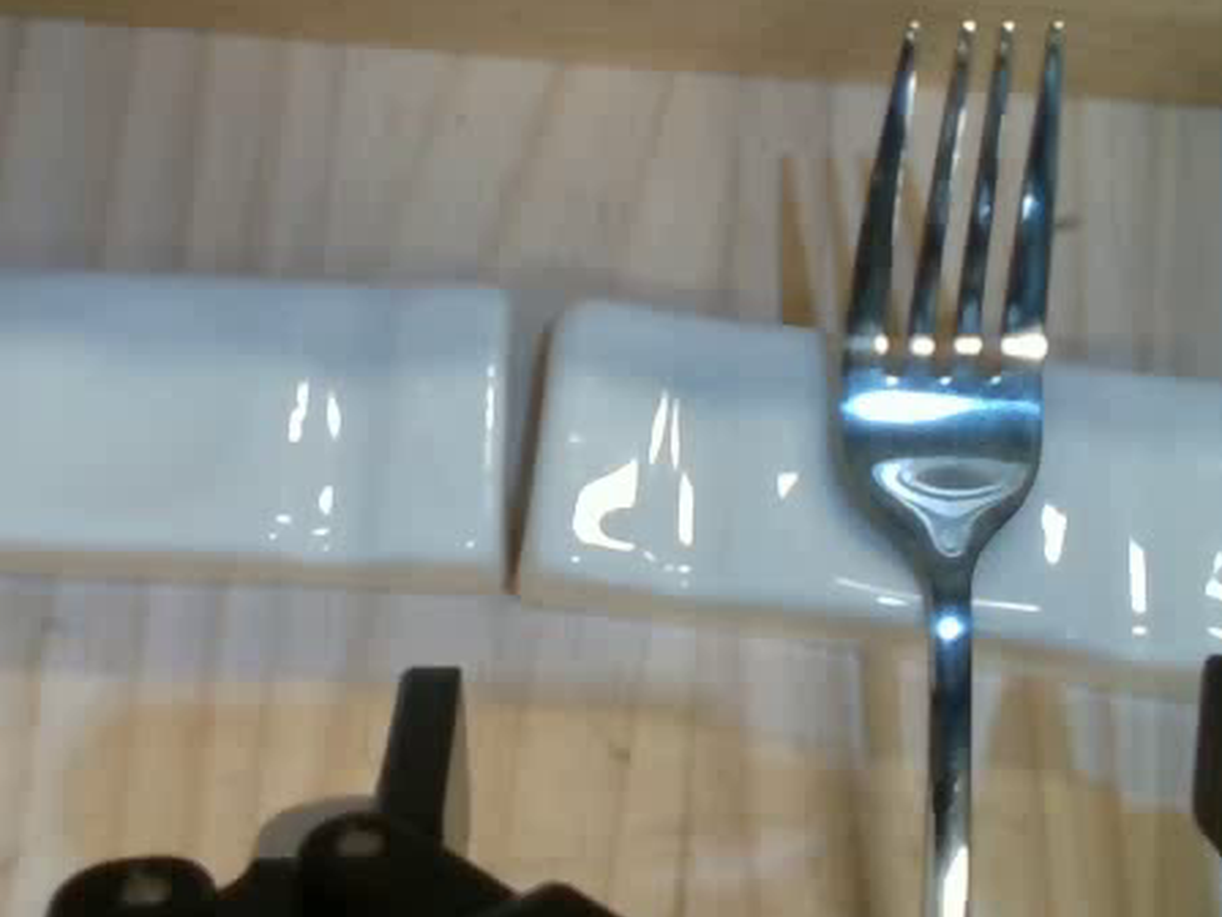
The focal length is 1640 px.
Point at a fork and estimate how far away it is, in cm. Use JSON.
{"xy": [936, 418], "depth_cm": 22.1}
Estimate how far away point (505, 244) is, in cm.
25.4
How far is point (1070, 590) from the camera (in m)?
0.225
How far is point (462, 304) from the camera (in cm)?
23.7
